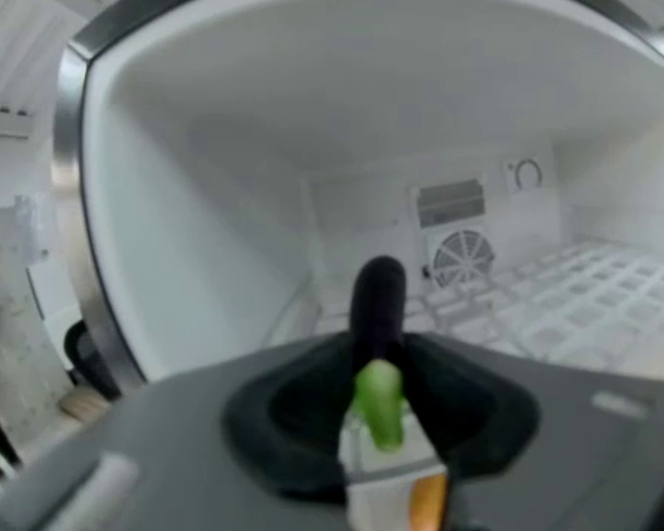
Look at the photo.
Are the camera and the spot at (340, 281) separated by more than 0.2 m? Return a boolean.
True
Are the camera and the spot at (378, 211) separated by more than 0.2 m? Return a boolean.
True
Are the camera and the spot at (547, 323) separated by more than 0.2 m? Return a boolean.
False
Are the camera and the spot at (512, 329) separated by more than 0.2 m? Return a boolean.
False
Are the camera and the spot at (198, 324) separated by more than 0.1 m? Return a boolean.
False
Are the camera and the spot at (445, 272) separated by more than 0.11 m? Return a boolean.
True
